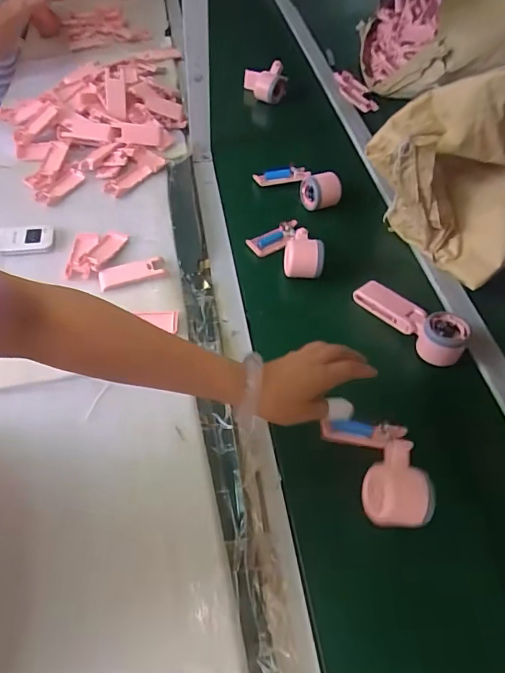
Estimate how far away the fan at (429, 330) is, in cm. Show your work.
Edges: (352, 296), (467, 345)
Actual span ≈ 17.8 cm
Apparent span = √((467 - 352)² + (345 - 296)²) = 125 px
Focal length ≈ 440 px
Distance = focal length × actual span / apparent span = 440 × 17.8 / 125 = 62.7 cm
